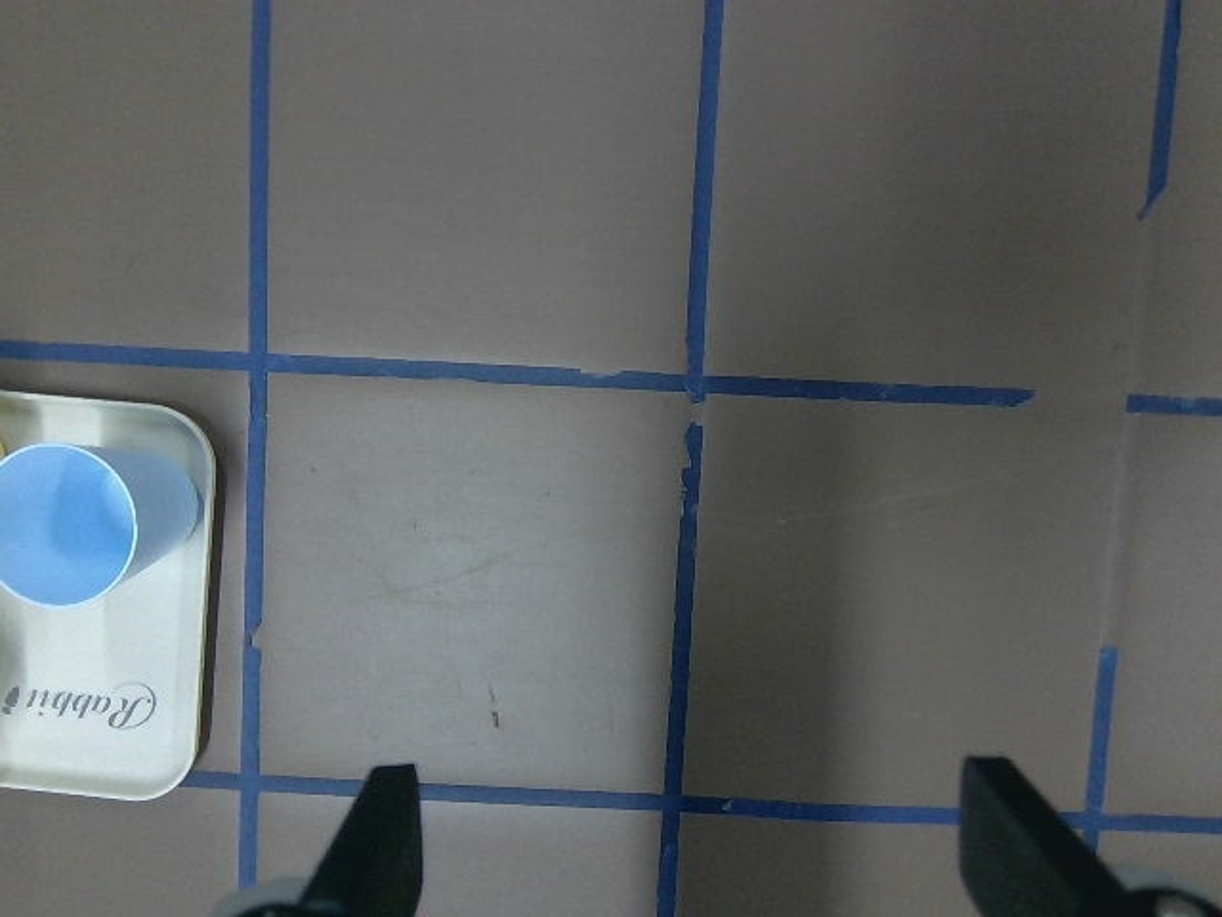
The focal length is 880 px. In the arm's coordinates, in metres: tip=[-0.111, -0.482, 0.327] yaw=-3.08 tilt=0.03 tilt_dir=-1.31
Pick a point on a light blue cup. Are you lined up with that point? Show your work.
Light blue cup: at (90, 514)
Going straight down, the gripper lands at: (642, 517)
Offset right in the image ≈ -0.297 m
Offset up in the image ≈ 0.005 m
Image right, in the arm's axes = (cos(yaw), sin(yaw)) = (cos(-3.08), sin(-3.08)) = (-0.998, -0.062)
Image up, in the arm's axes = (-sin(yaw), cos(yaw)) = (0.062, -0.998)
Move = offset right * image right + offset up * image up = -0.297 * (-0.998, -0.062) + 0.005 * (0.062, -0.998) = (0.297, 0.013) m
New position = tip + move = (-0.111, -0.482) + (0.297, 0.013) = (0.186, -0.469) m
Distance to move = sqrt(0.297^2 + 0.013^2) = 0.297 m
Lined up (within 0.02 m)? 0.297 >= 0.02, so no
